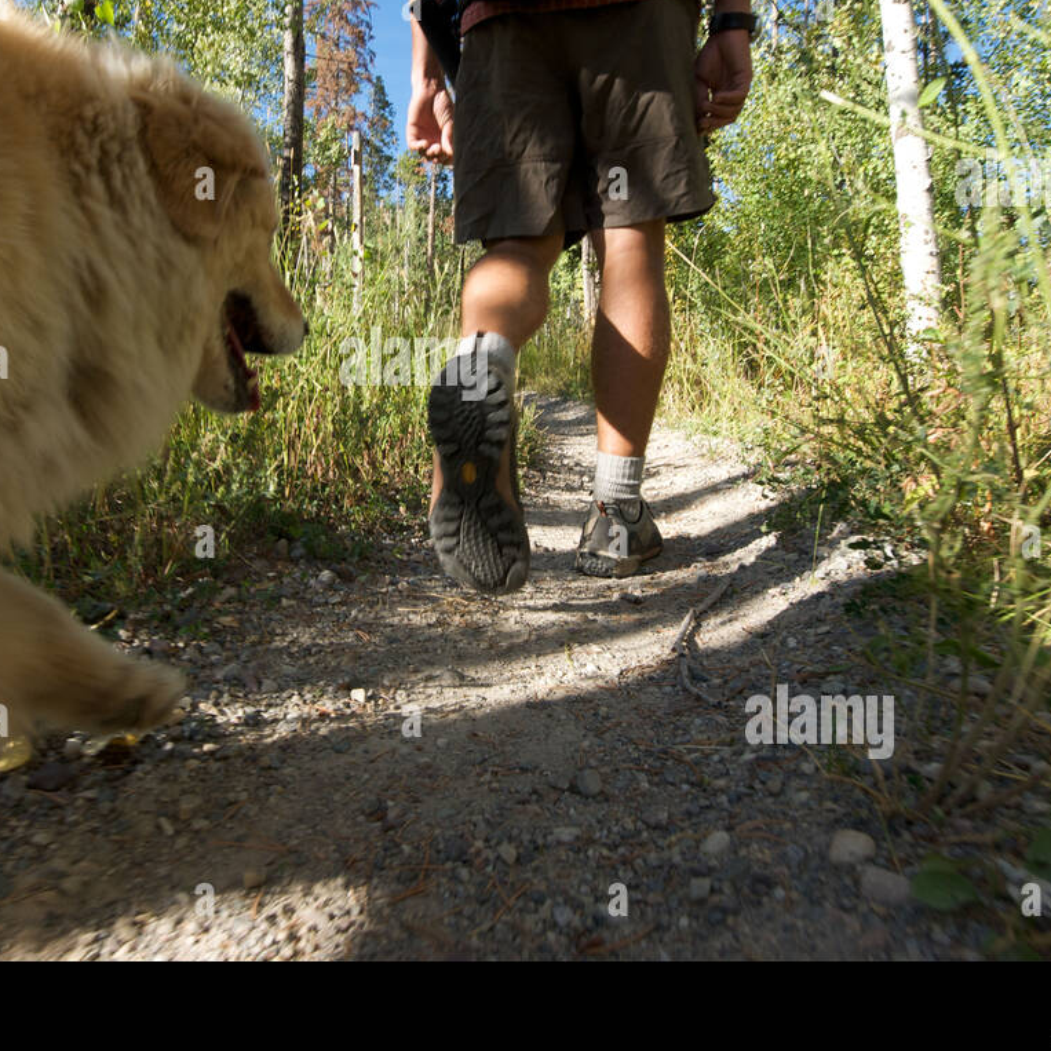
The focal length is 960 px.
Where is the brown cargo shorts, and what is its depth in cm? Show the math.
Location: (579, 120)
Edges: (456, 188), (697, 54)
Apparent size = √((697 - 456)² + (188 - 54)²) = 276 px
Physical size ≈ 39.8 cm
Distance = focal length × physical size / apparent size = 960 × 39.8 / 276 = 138.4 cm
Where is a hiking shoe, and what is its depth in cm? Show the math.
Location: (477, 477)
Edges: (464, 356), (489, 591)
Apparent size = √((489 - 464)² + (591 - 356)²) = 236 px
Physical size ≈ 31.0 cm
Distance = focal length × physical size / apparent size = 960 × 31.0 / 236 = 126.1 cm
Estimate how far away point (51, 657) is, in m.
1.03
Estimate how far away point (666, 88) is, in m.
1.35
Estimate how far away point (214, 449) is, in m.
1.75
